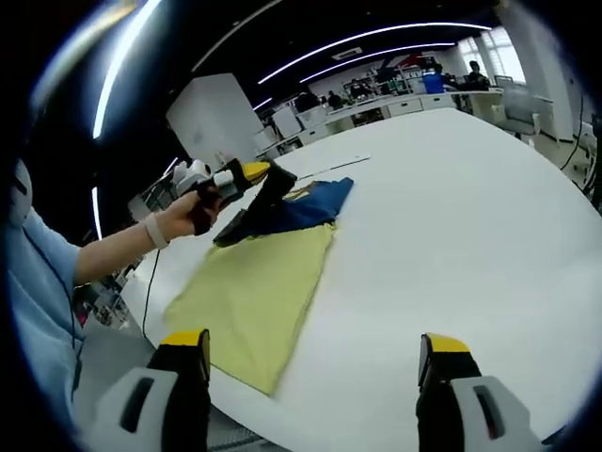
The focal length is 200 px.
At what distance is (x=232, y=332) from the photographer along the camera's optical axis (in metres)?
0.218

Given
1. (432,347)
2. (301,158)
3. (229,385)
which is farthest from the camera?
(301,158)

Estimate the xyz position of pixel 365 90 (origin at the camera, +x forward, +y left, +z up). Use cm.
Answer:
(400.3, -144.4, 396.3)

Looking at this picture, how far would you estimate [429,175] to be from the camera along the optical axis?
11.46 inches

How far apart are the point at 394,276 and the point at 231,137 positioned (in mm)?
2915

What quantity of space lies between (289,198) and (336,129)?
2.309 meters

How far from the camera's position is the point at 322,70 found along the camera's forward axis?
4260 millimetres

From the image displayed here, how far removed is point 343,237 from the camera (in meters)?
0.271

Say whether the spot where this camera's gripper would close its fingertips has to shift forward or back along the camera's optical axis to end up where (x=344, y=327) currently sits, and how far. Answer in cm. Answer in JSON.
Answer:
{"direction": "forward", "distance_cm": 4.1}

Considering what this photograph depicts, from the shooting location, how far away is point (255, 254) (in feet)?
1.110

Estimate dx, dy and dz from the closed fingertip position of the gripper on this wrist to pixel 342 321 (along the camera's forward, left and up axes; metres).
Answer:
(0.047, -0.019, -0.020)

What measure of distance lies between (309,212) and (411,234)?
179 mm

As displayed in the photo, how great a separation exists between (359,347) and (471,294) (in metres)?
0.109

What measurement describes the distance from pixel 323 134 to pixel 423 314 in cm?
232.1

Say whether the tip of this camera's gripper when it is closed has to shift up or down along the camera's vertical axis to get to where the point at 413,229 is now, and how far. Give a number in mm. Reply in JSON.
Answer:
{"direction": "up", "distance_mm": 70}

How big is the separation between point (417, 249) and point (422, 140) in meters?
0.412

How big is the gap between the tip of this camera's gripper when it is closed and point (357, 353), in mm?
50

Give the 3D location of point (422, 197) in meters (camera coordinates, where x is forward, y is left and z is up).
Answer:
(0.257, -0.167, 0.065)

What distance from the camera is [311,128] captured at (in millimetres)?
2053

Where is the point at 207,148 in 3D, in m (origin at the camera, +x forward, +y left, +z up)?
(2.452, 1.546, 1.387)

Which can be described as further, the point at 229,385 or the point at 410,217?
the point at 410,217

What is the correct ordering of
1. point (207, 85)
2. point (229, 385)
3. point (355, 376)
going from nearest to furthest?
point (355, 376), point (229, 385), point (207, 85)

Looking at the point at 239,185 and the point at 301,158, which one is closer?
the point at 239,185

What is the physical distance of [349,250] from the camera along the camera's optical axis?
24.8cm

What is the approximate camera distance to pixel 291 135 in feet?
7.268

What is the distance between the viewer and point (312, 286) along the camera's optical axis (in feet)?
0.728

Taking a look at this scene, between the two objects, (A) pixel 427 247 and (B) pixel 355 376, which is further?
(A) pixel 427 247
